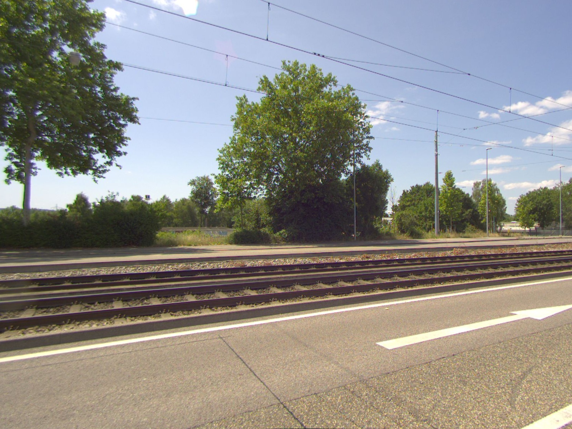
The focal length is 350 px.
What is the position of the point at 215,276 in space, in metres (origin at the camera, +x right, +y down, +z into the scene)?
(-1.89, 1.61, 9.66)

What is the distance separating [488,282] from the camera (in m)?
7.91

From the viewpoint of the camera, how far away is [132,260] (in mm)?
11484

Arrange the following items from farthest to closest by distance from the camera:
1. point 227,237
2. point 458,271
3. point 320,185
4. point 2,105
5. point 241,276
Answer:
point 320,185 → point 227,237 → point 2,105 → point 458,271 → point 241,276

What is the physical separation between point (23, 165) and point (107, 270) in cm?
1557

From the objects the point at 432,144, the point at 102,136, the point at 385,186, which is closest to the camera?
the point at 102,136

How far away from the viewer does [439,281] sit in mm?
8936

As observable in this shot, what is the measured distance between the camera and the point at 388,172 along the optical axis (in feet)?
114

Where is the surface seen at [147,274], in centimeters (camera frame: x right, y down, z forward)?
(-390, 163, 1024)

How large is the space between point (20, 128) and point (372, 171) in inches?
1039

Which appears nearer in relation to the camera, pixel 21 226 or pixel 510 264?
pixel 510 264

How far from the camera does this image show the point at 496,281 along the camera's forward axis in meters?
8.10

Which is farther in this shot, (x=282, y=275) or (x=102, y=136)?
(x=102, y=136)

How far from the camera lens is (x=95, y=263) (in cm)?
1098

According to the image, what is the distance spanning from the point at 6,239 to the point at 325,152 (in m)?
21.6

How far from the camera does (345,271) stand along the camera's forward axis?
9613 millimetres

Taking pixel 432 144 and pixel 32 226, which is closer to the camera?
pixel 32 226

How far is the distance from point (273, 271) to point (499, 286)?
5.86 m

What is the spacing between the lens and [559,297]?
6545mm

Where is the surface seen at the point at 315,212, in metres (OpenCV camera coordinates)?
(2.60, -0.18, 30.47)

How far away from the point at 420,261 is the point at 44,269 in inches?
483

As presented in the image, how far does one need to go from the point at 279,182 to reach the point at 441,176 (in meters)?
25.8

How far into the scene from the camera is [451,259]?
46.2 feet
